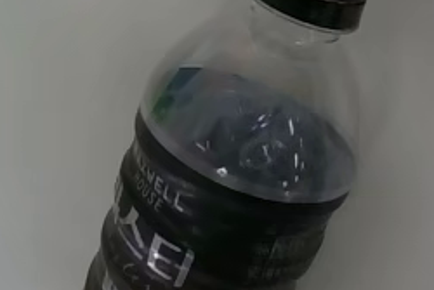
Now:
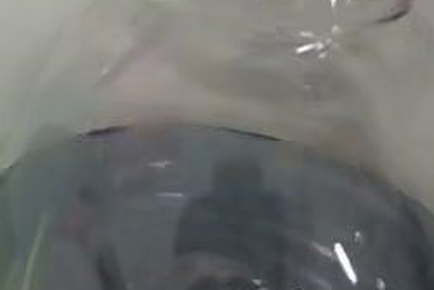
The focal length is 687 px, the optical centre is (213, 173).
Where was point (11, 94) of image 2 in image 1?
[160, 48]
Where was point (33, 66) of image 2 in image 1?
[175, 36]
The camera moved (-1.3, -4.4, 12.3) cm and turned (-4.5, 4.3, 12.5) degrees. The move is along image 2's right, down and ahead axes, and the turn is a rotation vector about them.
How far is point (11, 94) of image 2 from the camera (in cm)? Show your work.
Match in image 1: (160, 48)
Lens distortion: small
Without the rotation = (160, 48) rotated by (4.5, -4.3, -12.5) degrees = (74, 11)
Disparity in y = 11 - 94 = -83 px
Pixels from centre = 11 - 173 = -162 px
Depth = (focal length * move down - pixels from centre * move ahead) / disparity = (687 * (-4.4) - (-162) * 12.3) / (-83) = (-3022.8 - (-1992.6)) / (-83) = -1030.2 / (-83) = 12.4 cm
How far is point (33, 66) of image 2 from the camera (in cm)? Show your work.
Match in image 1: (175, 36)
Lens distortion: small
Without the rotation = (175, 36) rotated by (4.5, -4.3, -12.5) degrees = (87, -5)
Disparity in y = -5 - 66 = -71 px
Pixels from centre = -5 - 173 = -178 px
Depth = (focal length * move down - pixels from centre * move ahead) / disparity = (687 * (-4.4) - (-178) * 12.3) / (-71) = (-3022.8 - (-2189.4)) / (-71) = -833.4 / (-71) = 11.7 cm
